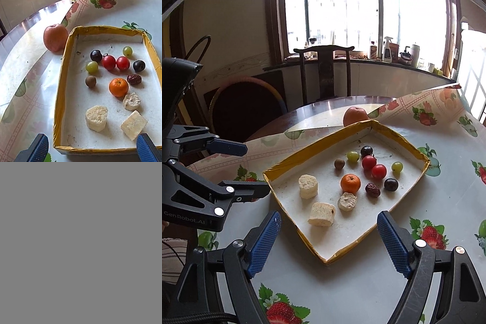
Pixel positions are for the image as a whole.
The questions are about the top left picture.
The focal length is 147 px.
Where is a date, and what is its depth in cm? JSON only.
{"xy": [134, 79], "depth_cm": 27.4}
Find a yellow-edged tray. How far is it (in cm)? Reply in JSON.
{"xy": [161, 73], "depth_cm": 25.8}
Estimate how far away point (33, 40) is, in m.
0.459
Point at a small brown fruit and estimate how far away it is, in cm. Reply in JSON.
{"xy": [90, 81], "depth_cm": 27.7}
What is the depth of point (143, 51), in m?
0.341
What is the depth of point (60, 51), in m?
0.362
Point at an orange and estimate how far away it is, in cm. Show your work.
Pixel: (118, 87)
Endpoints: (109, 82), (127, 91)
Span in the image = sqrt((127 - 109)^2 + (91 - 82)^2) = 20 px
Actual span: about 3.7 cm
Distance from the camera = focal length * actual span / span in the image = 147 * 3.7 / 20 = 27.2 cm
